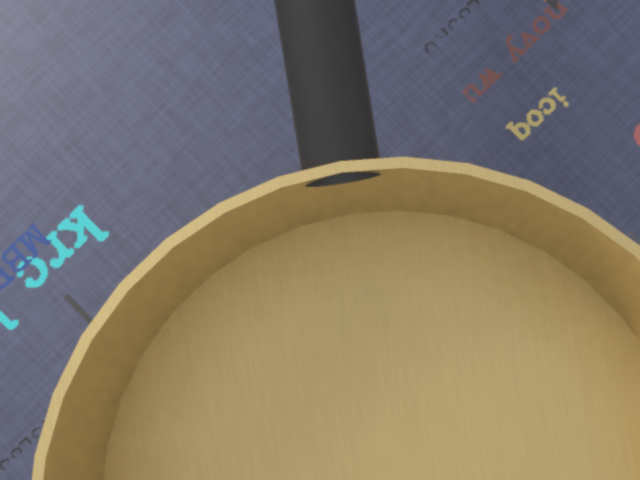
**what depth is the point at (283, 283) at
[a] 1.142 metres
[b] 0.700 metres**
b

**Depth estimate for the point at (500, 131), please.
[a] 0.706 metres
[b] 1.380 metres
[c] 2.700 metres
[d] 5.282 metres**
a

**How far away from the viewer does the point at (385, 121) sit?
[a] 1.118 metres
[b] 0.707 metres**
b

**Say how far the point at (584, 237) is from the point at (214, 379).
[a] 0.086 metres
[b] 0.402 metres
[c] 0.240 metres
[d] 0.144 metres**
d

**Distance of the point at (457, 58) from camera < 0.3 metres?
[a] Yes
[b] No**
b

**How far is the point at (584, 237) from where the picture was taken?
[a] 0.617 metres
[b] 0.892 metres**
a

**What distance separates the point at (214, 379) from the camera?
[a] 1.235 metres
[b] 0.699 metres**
b

